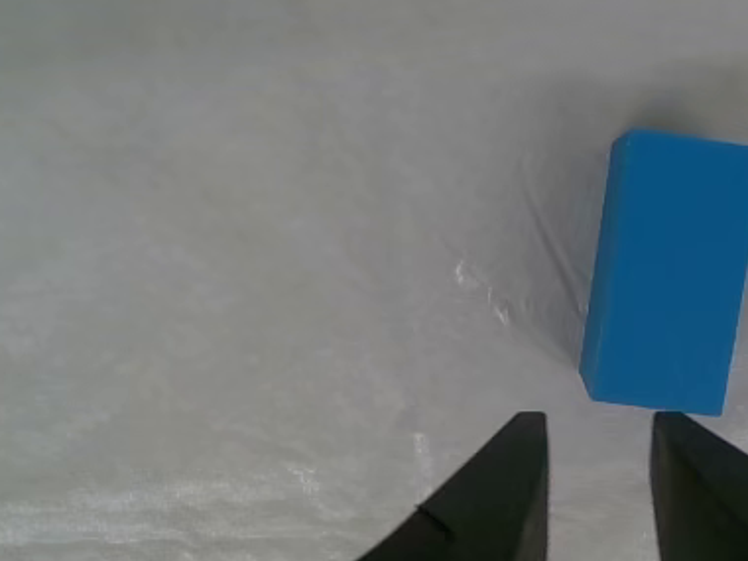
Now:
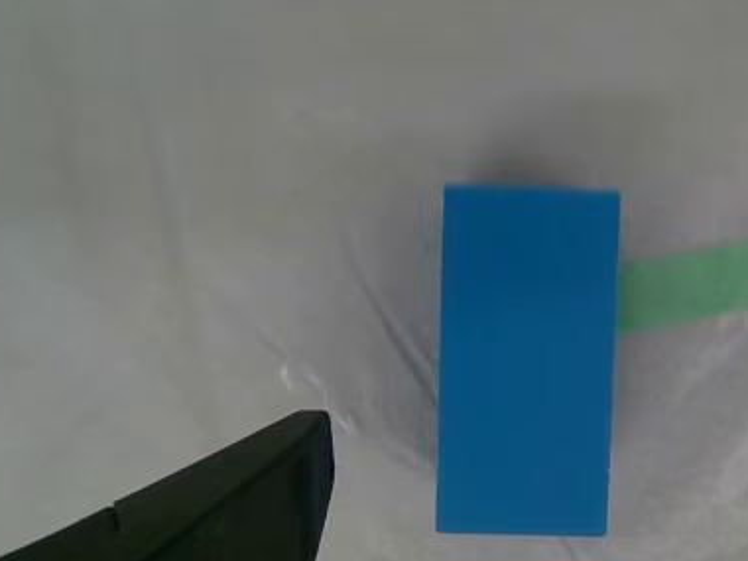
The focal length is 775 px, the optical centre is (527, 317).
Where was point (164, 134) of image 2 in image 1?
[383, 63]
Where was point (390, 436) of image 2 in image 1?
[538, 330]
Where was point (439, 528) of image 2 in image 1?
[594, 398]
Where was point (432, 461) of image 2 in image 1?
[569, 354]
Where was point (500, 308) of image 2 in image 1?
[664, 230]
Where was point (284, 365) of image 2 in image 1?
[459, 263]
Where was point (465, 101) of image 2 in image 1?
[632, 62]
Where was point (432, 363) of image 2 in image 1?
[579, 274]
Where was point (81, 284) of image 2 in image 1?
[301, 180]
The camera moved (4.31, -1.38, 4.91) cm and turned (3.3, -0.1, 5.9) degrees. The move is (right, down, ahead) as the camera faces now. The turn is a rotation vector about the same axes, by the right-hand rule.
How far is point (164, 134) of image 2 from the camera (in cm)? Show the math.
In image 1: (383, 63)
Lens distortion: small
With the camera's turn undone = (383, 63) rotated by (-3.3, 0.1, -5.9) degrees = (364, 127)
Disparity in x = 364 - 164 = 200 px
Pixels from centre = 364 - 527 = -163 px
Depth = (focal length · move right - pixels from centre · move ahead) / disparity = (775 · 4.31 - (-163) · 4.91) / 200 = (3340.25 - (-800.33)) / 200 = 4140.58 / 200 = 20.7 cm
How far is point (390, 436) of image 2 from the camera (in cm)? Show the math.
In image 1: (538, 330)
Lens distortion: small
With the camera's turn undone = (538, 330) rotated by (-3.3, 0.1, -5.9) degrees = (543, 373)
Disparity in x = 543 - 390 = 153 px
Pixels from centre = 543 - 527 = 16 px
Depth = (focal length · move right - pixels from centre · move ahead) / disparity = (775 · 4.31 - 16 · 4.91) / 153 = (3340.25 - 78.56) / 153 = 3261.69 / 153 = 21.3 cm
